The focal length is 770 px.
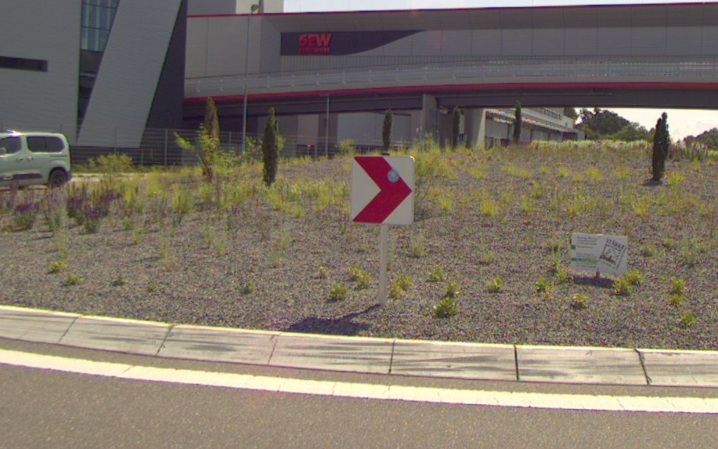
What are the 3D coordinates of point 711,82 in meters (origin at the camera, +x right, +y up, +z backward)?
(21.75, 8.37, -46.18)

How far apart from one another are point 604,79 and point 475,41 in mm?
17083

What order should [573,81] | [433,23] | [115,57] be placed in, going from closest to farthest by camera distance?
[573,81] → [115,57] → [433,23]

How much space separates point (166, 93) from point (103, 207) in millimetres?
47200

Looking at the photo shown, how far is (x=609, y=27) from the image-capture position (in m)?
57.6

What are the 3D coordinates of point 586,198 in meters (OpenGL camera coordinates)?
(3.16, 0.35, -10.61)

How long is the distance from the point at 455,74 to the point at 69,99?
25.8 m

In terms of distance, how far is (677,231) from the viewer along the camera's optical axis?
866cm

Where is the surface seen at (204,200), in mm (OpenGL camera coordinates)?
(-2260, 358, -11470)

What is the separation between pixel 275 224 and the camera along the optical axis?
845cm

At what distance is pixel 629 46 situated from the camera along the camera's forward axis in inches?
2251

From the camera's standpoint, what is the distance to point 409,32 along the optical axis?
63914 millimetres

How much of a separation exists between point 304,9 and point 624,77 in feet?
99.8

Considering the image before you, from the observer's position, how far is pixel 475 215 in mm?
9488

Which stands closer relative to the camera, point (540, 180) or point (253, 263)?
point (253, 263)

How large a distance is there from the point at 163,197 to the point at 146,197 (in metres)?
0.47

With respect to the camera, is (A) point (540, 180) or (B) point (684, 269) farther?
(A) point (540, 180)

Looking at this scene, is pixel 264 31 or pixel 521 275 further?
pixel 264 31

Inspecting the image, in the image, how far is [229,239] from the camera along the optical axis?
845 cm

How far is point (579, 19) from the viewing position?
5818cm

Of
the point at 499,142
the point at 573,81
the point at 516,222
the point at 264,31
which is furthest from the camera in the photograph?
the point at 264,31

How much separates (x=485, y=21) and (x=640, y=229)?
55.1 metres

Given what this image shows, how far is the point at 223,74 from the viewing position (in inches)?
2743
